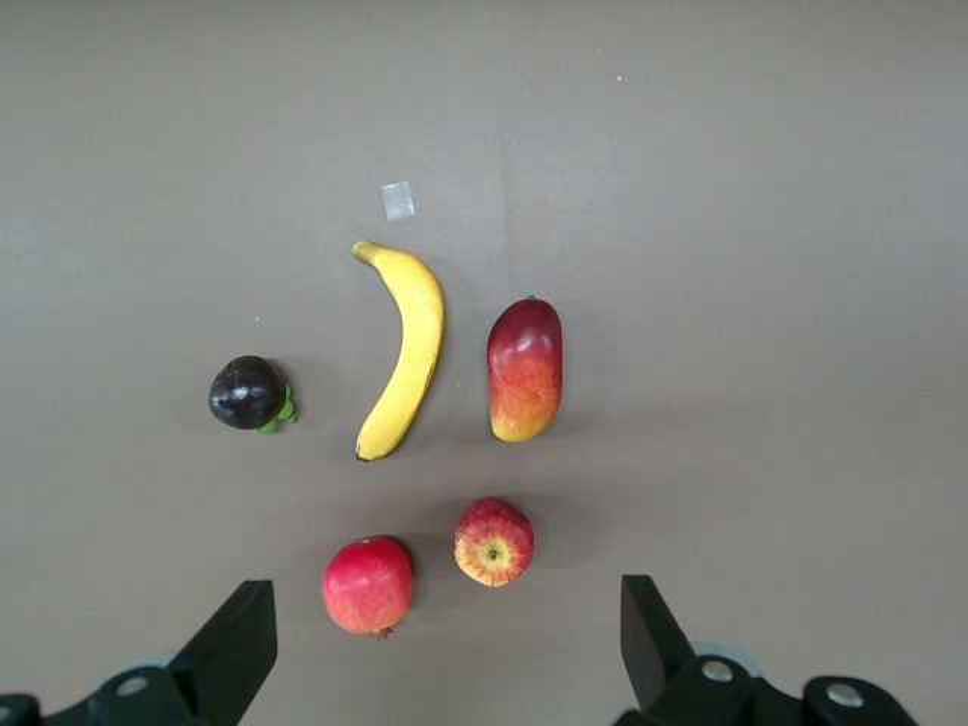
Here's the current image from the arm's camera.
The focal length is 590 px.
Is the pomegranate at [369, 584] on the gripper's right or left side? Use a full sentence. Relative to my fingers, the pomegranate at [369, 584] is on my left.
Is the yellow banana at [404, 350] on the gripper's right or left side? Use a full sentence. Relative to my fingers, the yellow banana at [404, 350] is on my left.
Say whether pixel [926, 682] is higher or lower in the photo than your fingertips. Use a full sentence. Pixel [926, 682] is lower in the photo.
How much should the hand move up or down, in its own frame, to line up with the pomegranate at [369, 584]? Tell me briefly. It's 0.144 m down.
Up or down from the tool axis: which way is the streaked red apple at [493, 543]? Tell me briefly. Shift down.
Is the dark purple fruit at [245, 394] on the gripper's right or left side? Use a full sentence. Relative to my fingers, the dark purple fruit at [245, 394] is on my left.
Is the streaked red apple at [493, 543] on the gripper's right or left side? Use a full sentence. Relative to my fingers, the streaked red apple at [493, 543] is on my right.
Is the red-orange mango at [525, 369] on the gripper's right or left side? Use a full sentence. Relative to my fingers, the red-orange mango at [525, 369] is on my right.
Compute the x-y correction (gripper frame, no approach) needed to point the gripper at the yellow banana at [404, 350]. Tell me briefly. You'd move 0.061 m left and 0.049 m up.
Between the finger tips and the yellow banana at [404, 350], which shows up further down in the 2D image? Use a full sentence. In the 2D image, the finger tips appear further down.
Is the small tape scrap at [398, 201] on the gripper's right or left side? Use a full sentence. Relative to my fingers, the small tape scrap at [398, 201] is on my left.
